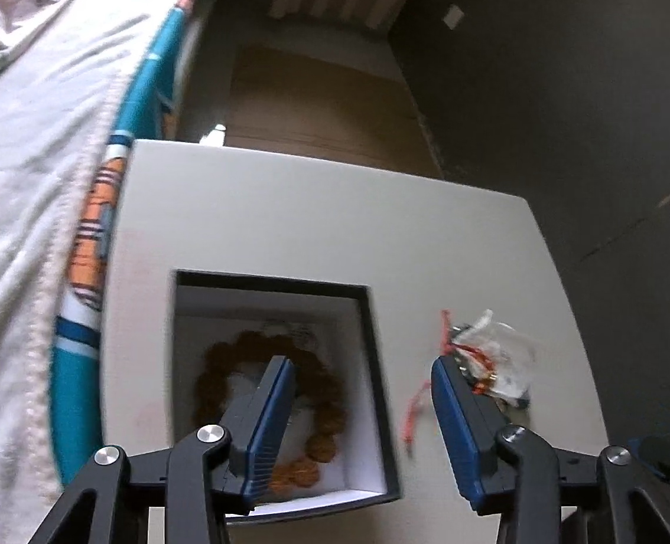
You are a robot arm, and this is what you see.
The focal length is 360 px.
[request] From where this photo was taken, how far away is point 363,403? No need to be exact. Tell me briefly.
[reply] Maybe 18 cm.
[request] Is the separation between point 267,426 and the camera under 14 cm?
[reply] yes
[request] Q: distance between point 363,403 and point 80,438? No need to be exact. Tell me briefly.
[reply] The distance is about 17 cm.
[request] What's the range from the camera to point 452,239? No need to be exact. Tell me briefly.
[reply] Maybe 33 cm.
